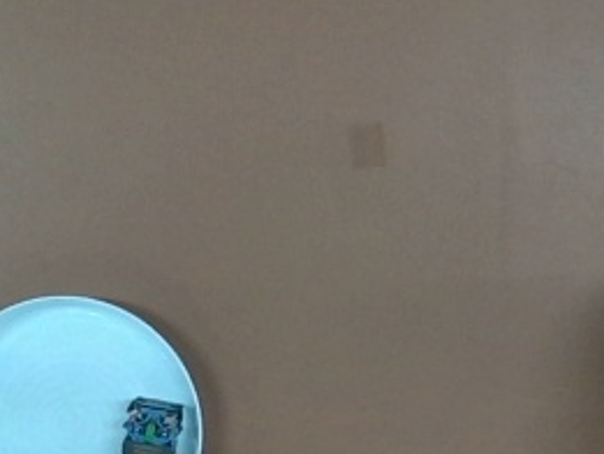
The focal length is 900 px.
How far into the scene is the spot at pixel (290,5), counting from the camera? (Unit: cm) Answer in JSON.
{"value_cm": 61.5}
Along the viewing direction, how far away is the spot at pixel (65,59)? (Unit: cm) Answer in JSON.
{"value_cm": 62.1}
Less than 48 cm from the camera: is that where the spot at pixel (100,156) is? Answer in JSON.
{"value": false}
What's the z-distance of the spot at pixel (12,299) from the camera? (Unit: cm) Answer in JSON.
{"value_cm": 62.2}
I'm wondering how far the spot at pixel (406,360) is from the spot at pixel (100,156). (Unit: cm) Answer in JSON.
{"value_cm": 25.1}
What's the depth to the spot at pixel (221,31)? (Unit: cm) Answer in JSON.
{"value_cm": 61.7}
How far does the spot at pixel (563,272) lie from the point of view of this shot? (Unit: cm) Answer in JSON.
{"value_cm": 60.8}
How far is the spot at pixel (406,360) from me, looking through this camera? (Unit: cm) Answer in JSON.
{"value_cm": 61.2}
